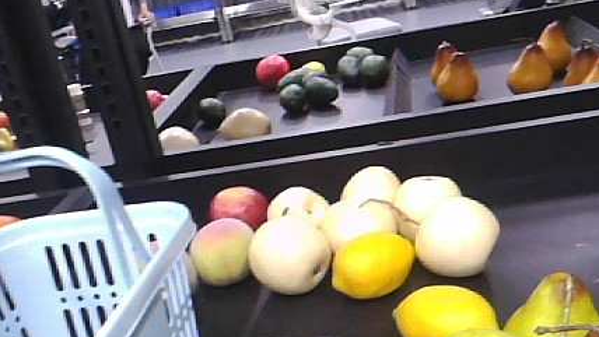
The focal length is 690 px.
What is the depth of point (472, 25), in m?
1.62
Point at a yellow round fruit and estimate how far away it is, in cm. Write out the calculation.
Position in the image: (434, 311)
Opposite edges: (401, 332), (483, 297)
Size in the image = sqrt((483 - 401)^2 + (332 - 297)^2) = 89 px
Real size ≈ 7.3 cm
Distance from the camera = focal length * real size / size in the image = 690 * 7.3 / 89 = 56.6 cm
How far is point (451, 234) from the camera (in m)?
0.67
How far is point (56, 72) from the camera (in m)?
1.01
